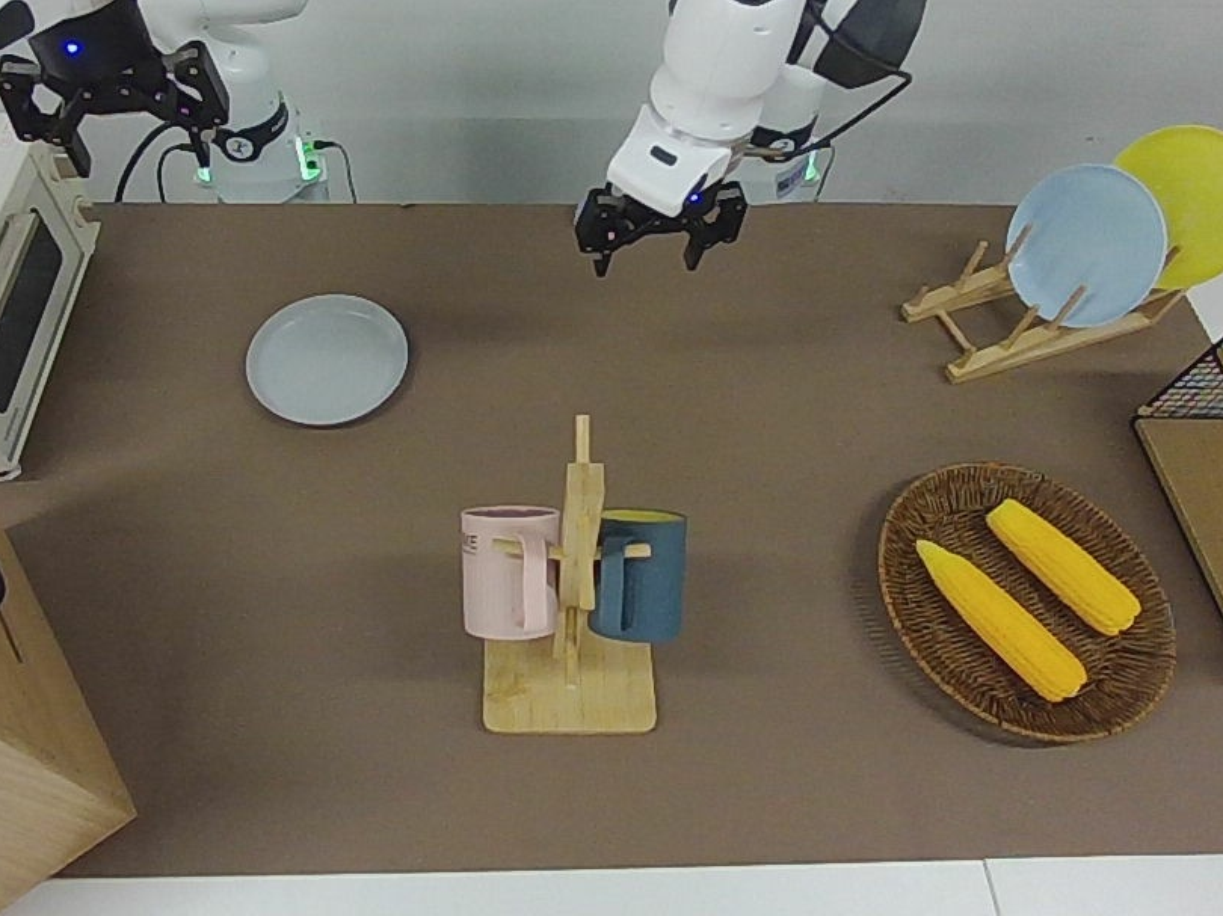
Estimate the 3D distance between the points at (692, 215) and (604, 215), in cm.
7.5
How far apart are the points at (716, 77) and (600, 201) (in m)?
0.18
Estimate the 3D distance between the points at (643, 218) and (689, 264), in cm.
10.4
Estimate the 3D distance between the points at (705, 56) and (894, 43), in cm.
15.1
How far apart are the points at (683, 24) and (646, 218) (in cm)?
20.7
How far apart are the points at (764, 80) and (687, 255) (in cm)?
26.5
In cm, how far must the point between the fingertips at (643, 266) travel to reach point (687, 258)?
4.4
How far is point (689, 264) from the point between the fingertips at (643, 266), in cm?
4.4
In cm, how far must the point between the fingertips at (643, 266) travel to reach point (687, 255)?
4.4
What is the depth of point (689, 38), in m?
0.64
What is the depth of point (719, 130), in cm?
69.2
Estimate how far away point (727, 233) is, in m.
0.86
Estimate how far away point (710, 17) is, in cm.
62.0
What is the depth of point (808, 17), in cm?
67.9
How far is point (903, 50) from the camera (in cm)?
68.4
